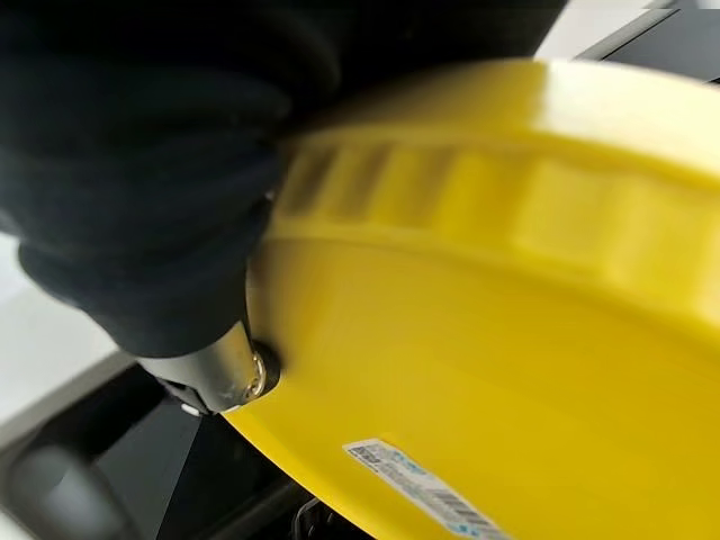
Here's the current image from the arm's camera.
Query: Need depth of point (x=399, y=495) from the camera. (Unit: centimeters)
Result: 15.0 centimeters.
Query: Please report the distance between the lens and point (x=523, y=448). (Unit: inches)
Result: 4.5 inches.
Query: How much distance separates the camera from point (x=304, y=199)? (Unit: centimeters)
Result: 7.4 centimeters.
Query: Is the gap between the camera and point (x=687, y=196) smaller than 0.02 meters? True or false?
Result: False.
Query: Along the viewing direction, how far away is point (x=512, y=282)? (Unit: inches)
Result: 2.9 inches.
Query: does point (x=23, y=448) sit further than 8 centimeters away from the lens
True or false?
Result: True.
